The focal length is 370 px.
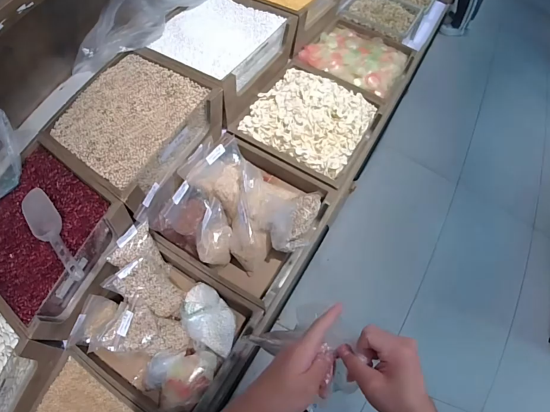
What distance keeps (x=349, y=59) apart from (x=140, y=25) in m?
0.69

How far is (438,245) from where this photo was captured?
71.48 inches

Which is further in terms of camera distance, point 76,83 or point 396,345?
point 76,83

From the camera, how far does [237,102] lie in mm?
937

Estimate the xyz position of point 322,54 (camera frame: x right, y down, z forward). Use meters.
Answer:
(0.151, -0.505, 1.133)

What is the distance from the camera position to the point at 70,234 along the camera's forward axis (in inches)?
26.07

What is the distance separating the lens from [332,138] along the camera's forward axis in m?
0.95

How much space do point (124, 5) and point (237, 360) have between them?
970mm

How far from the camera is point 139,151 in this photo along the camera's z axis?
729 mm

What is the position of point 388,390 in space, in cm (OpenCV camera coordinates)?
(11.1, 19.3, 32.8)

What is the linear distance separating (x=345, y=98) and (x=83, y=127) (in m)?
0.71

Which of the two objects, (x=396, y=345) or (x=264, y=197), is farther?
(x=264, y=197)

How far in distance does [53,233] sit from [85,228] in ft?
0.23

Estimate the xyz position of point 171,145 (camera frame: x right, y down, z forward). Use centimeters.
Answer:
(-22.8, -12.9, 77.3)

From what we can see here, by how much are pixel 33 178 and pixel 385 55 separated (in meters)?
1.16

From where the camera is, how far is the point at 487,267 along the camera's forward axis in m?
1.79

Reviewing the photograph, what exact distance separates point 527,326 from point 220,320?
1.83 metres

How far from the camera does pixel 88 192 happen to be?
2.302ft

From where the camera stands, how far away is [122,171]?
0.71 m

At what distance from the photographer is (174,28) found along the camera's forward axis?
910 millimetres
